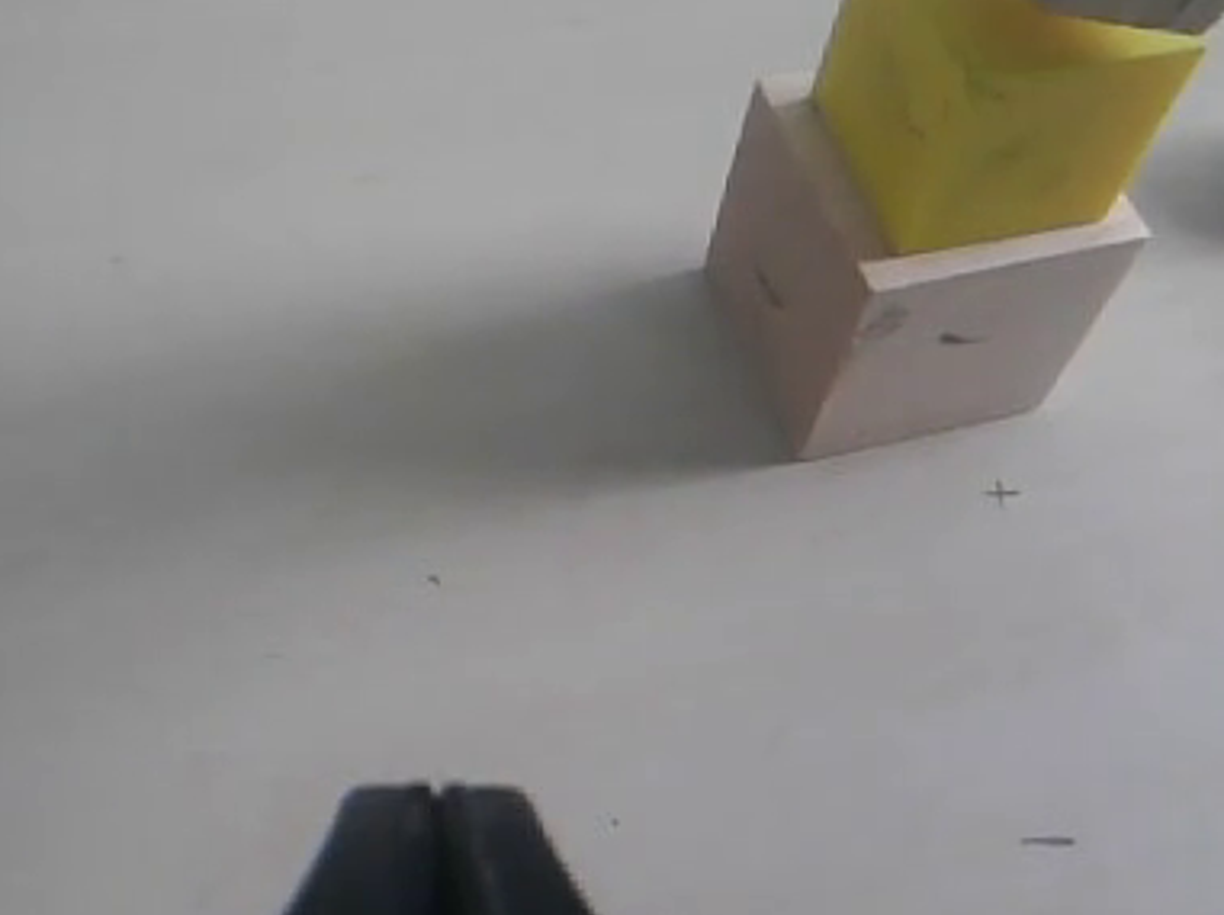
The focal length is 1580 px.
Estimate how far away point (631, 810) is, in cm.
40.4
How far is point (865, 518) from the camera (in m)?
0.455
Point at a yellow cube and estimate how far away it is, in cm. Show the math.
Pixel: (987, 113)
Endpoints: (840, 14), (1122, 192)
Size in pixels = √((1122 − 840)² + (192 − 14)²) = 333 px
Real size ≈ 8.4 cm
Depth = focal length × real size / size in pixels = 1580 × 8.4 / 333 = 39.9 cm
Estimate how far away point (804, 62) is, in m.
0.560
